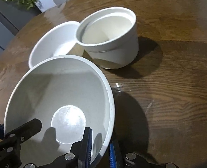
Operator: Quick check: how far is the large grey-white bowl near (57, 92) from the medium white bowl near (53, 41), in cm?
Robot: My estimate is 14 centimeters.
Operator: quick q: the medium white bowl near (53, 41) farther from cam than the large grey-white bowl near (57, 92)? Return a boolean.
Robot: true
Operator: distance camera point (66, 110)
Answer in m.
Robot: It's roughly 0.17 meters from the lens.
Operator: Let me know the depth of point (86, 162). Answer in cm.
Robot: 7 centimeters.
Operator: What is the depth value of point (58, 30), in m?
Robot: It's roughly 0.24 meters from the lens.
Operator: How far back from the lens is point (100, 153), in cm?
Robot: Its depth is about 9 centimeters.
